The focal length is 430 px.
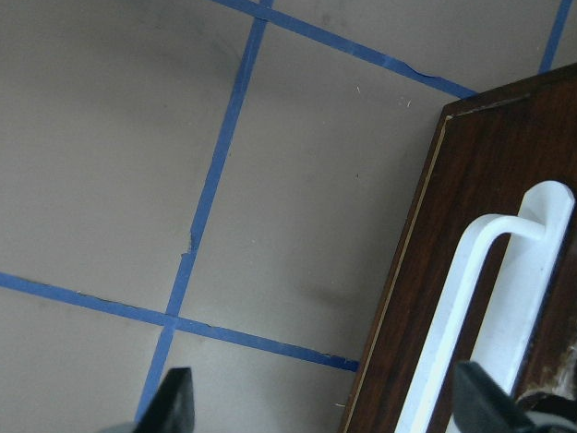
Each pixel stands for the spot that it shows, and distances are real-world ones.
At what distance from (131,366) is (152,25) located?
10.08 inches

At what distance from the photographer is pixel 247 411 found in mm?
349

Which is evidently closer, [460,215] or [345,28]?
[460,215]

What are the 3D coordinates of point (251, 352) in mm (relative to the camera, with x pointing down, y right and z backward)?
(109, -30, -345)

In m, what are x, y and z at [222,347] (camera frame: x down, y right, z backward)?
(0.104, -0.052, -0.340)

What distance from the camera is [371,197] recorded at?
34.7cm

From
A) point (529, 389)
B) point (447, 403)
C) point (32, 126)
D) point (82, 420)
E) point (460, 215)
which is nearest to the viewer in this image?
point (529, 389)

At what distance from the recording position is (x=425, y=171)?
34.7 centimetres

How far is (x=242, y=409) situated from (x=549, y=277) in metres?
0.26

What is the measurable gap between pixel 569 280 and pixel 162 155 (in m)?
0.26

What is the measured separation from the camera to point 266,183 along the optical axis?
33.2cm

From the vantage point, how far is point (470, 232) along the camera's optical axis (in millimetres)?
190

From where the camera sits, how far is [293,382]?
35.3 centimetres

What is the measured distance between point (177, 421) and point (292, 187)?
0.750ft

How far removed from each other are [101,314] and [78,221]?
7.2cm

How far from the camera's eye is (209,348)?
338 millimetres

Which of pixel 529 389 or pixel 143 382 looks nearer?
pixel 529 389

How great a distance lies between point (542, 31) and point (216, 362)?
386 mm

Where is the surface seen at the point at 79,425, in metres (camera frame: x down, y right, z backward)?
(0.160, -0.160, -0.328)

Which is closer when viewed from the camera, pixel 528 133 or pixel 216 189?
pixel 528 133

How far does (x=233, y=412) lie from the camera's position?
13.66 inches

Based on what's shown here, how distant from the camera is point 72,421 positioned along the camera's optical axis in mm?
327

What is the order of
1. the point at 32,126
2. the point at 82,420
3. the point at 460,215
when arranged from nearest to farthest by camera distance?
the point at 460,215 → the point at 32,126 → the point at 82,420
